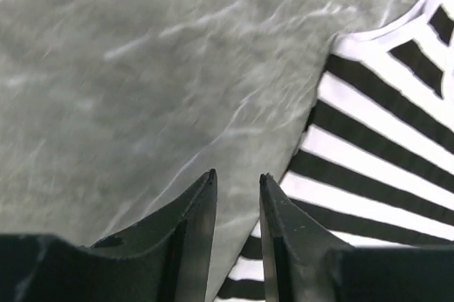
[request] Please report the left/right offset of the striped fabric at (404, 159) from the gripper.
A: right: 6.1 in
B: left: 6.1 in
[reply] A
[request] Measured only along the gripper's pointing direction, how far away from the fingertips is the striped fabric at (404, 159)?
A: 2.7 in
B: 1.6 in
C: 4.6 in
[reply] C
